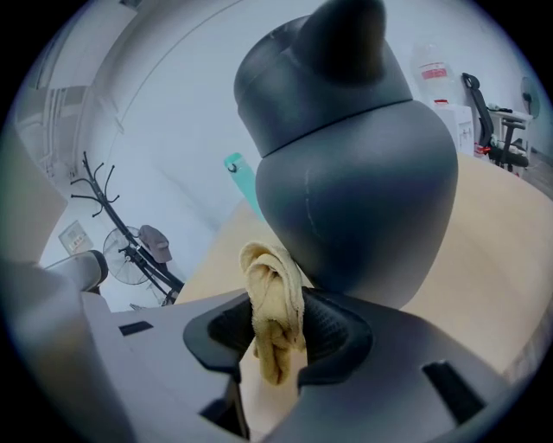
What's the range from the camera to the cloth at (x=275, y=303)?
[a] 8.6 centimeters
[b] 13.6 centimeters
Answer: a
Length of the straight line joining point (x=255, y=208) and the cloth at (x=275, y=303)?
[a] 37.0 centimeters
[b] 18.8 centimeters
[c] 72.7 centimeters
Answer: a
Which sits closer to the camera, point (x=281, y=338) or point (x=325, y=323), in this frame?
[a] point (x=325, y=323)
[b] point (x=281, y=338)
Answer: a
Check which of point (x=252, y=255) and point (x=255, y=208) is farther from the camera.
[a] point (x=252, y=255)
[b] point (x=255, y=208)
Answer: b
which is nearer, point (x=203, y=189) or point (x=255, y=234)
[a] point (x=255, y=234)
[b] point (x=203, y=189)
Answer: a
